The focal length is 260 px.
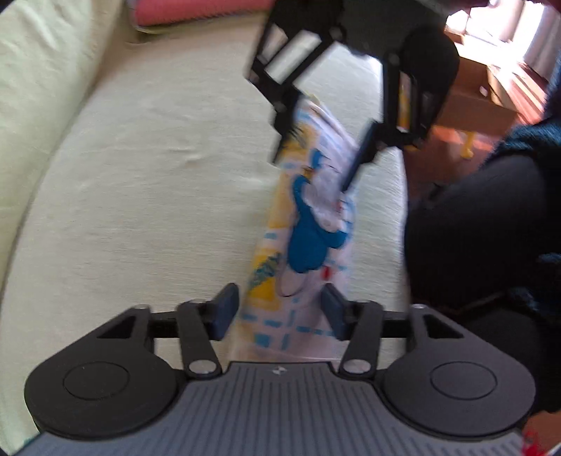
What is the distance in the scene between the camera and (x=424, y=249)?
0.710 feet

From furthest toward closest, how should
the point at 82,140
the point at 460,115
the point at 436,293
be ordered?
1. the point at 460,115
2. the point at 82,140
3. the point at 436,293

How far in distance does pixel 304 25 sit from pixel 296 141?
9.2cm

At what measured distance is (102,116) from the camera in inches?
13.95

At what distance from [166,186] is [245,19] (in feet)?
1.525

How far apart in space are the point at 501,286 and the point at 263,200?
0.823 ft

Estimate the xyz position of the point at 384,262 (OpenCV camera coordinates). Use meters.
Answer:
(0.089, 0.028, 0.215)

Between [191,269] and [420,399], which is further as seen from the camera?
[191,269]

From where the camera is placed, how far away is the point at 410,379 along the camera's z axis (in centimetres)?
5.0

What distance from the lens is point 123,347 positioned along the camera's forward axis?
0.197ft

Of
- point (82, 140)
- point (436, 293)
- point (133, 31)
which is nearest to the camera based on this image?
point (436, 293)

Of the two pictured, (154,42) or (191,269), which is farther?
(154,42)

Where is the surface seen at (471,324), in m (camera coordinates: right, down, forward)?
(0.181, 0.089, 0.190)

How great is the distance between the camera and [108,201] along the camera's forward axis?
27.1cm

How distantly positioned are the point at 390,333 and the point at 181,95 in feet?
1.297

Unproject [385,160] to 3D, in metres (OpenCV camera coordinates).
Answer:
(0.111, -0.075, 0.258)

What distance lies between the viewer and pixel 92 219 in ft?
0.866

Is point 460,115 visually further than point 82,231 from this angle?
Yes

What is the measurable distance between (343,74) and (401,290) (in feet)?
0.969

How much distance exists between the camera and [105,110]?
0.362m

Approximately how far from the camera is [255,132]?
287 mm

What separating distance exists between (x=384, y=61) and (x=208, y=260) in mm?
217

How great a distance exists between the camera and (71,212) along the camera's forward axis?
0.275m
